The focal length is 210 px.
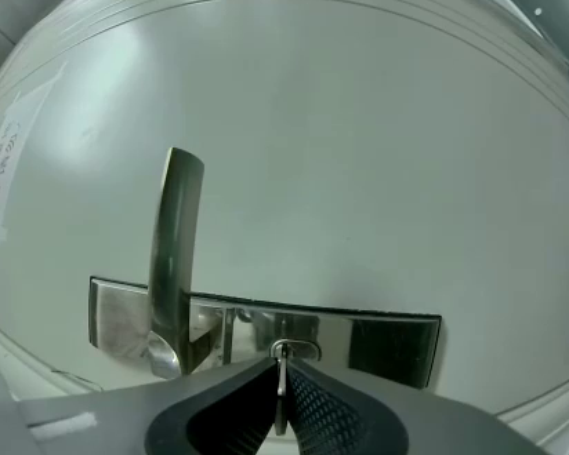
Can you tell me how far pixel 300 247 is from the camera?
166 millimetres

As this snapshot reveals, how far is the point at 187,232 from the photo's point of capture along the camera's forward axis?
0.384 ft

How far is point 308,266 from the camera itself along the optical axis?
0.533ft

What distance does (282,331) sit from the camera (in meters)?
0.14

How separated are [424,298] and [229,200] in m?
0.19

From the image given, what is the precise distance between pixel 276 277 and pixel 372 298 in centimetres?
8.1

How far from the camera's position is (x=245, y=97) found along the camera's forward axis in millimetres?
200

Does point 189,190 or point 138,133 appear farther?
point 138,133

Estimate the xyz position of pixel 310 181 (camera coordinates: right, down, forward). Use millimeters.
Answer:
(22, -40, 179)

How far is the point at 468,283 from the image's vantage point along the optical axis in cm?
16.0

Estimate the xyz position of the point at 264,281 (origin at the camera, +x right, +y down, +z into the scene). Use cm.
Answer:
(-1.6, 4.3, 15.9)

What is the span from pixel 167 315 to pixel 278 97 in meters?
0.21

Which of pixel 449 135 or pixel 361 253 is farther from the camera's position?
pixel 449 135

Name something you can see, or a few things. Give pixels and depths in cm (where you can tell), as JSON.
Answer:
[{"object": "lever handle", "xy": [178, 248], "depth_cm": 11.0}, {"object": "steel lock plate", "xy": [391, 345], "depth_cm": 14.2}, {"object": "small metal key", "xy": [283, 392]}]

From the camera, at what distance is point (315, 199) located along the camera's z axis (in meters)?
0.17

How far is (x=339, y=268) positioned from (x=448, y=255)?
111mm

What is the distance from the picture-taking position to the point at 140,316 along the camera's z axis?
0.465ft
